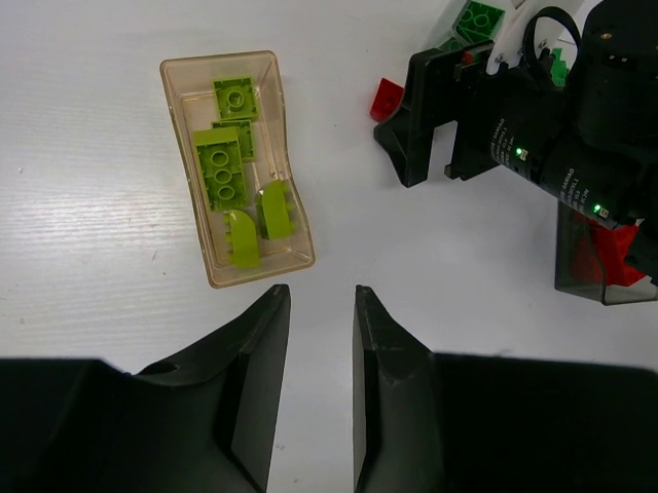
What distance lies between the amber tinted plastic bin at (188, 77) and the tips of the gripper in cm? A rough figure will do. ~23 cm
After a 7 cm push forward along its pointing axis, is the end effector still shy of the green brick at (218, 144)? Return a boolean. True
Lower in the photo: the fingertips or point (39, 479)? Point (39, 479)
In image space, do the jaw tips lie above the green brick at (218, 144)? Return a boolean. False
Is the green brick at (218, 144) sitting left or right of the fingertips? Left
